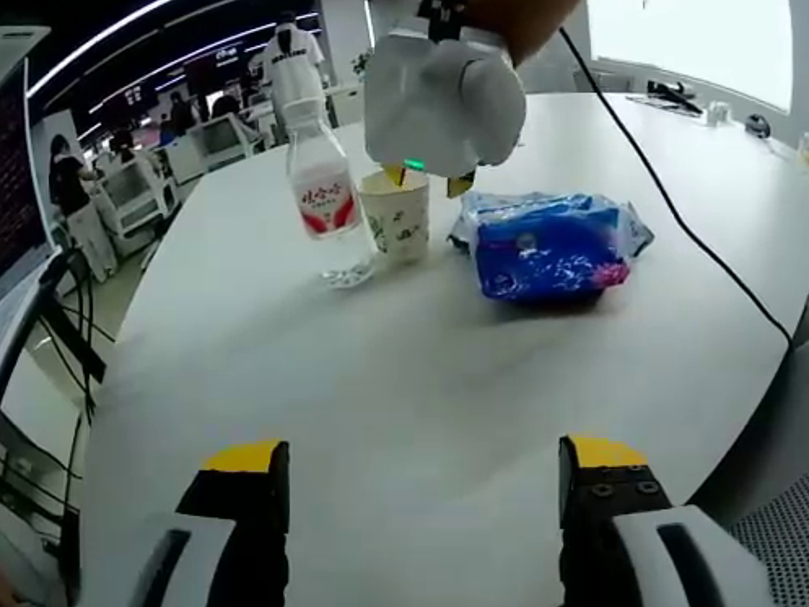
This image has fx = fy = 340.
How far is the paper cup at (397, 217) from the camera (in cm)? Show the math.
True span: about 5.4 cm
Edges: (368, 217), (427, 217)
Apparent span = 427 - 368 = 59 px
Distance = focal length * true span / apparent span = 340 * 5.4 / 59 = 31.1 cm
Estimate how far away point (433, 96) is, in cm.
12.4
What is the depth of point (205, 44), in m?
3.448
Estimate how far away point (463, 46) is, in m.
0.115
